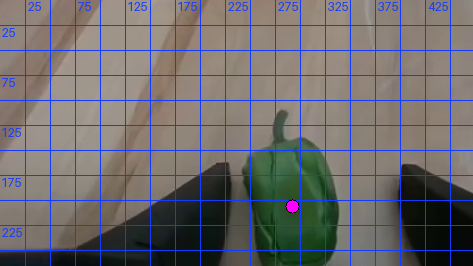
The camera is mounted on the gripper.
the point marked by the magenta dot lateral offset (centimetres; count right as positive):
-1
